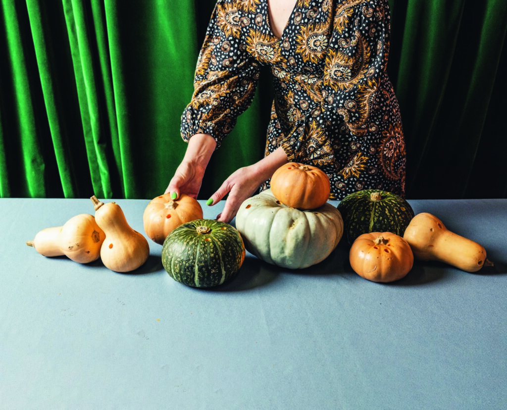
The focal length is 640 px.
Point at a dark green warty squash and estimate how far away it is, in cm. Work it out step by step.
Position in the image: (203, 253)
Edge pixels: (162, 257), (244, 248)
Size in pixels = sqrt((244 - 162)^2 + (257 - 248)^2) = 82 px
Real size ≈ 17.9 cm
Depth = focal length * real size / size in pixels = 640 * 17.9 / 82 = 139.7 cm
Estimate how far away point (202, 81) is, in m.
1.902
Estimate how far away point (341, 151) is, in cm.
176.1
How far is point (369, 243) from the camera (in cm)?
144.3
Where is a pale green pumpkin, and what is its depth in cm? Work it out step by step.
Position in the image: (288, 231)
Edge pixels: (235, 222), (339, 240)
Size in pixels = sqrt((339 - 235)^2 + (240 - 222)^2) = 106 px
Real size ≈ 23.7 cm
Depth = focal length * real size / size in pixels = 640 * 23.7 / 106 = 143.1 cm
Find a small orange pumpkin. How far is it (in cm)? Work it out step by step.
Position in the image: (381, 257)
Edge pixels: (349, 253), (413, 260)
Size in pixels = sqrt((413 - 349)^2 + (260 - 253)^2) = 64 px
Real size ≈ 14.3 cm
Depth = focal length * real size / size in pixels = 640 * 14.3 / 64 = 143.0 cm
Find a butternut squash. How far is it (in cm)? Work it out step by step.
Position in the image: (442, 243)
Edge pixels: (407, 227), (484, 264)
Size in pixels = sqrt((484 - 407)^2 + (264 - 227)^2) = 85 px
Real size ≈ 19.7 cm
Depth = focal length * real size / size in pixels = 640 * 19.7 / 85 = 148.3 cm
